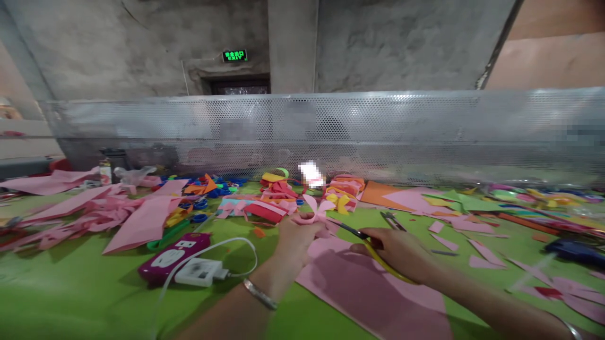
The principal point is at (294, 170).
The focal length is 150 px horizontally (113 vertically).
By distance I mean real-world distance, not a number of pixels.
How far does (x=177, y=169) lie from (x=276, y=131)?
81.7 cm

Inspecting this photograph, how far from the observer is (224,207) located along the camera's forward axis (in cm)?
45.6

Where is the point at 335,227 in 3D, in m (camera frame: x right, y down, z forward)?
(0.079, 0.146, 0.286)

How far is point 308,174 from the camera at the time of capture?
0.653 m

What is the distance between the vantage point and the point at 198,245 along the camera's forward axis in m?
0.290

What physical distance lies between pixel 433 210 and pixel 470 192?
0.346 m

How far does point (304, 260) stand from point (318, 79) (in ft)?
8.266

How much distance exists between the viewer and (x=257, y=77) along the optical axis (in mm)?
2021

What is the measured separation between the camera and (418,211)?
46.7 cm

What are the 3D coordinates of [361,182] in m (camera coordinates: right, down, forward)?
(0.275, 0.067, 0.610)

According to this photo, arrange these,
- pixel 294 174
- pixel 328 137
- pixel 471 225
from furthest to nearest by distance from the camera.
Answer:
pixel 328 137 > pixel 294 174 > pixel 471 225

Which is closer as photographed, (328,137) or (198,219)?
(198,219)

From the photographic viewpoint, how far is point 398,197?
571mm

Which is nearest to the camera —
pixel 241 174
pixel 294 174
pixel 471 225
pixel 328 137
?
pixel 471 225

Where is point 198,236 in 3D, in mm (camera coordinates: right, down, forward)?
(-198, 183, 308)

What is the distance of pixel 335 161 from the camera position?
41.72 inches

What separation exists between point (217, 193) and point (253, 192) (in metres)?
0.138

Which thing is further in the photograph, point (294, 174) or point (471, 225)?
point (294, 174)

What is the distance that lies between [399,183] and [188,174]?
1.113 m

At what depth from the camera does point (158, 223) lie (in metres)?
0.334

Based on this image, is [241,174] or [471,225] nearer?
[471,225]

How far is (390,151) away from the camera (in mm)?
1258

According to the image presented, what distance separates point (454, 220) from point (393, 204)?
14.5 cm
